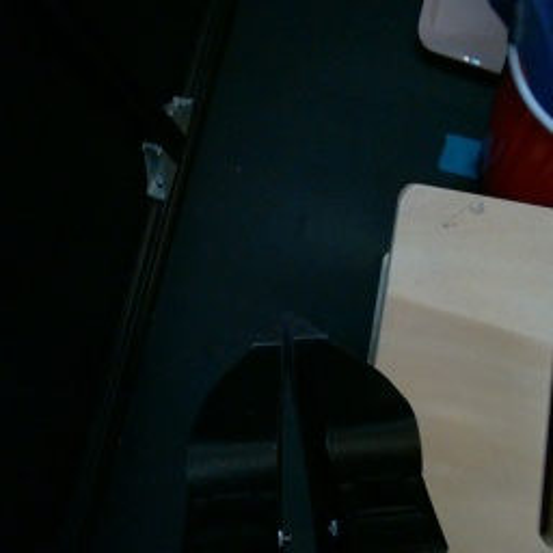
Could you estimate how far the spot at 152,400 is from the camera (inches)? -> 13.6 in.
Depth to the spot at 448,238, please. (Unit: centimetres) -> 17.9 cm.
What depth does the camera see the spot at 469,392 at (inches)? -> 6.4 in.
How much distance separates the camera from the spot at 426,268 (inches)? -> 7.0 in.
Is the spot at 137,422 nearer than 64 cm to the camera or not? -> Yes.
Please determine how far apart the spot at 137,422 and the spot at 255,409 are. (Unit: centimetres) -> 31.3 cm.
